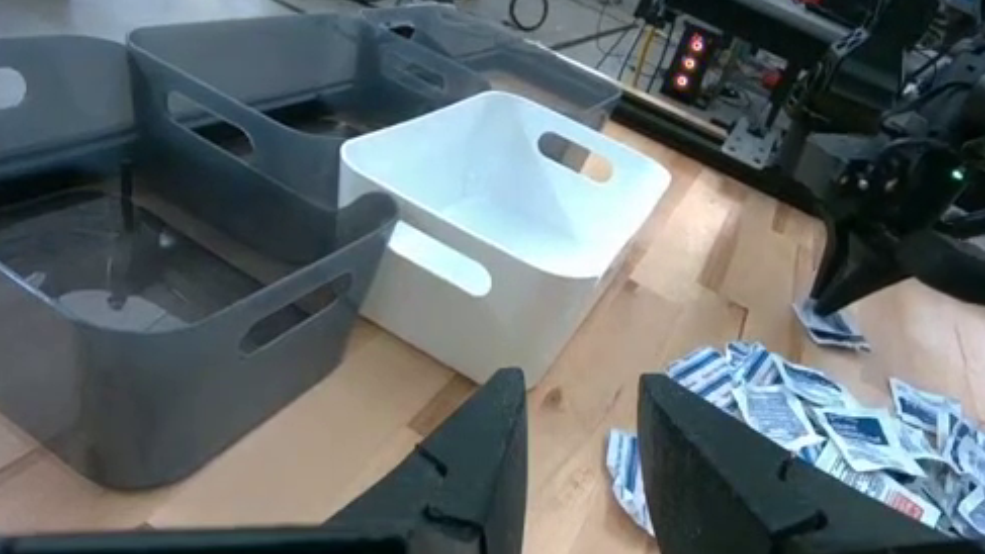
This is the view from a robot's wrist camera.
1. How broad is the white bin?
About 14.1 cm
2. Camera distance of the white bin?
About 47.9 cm
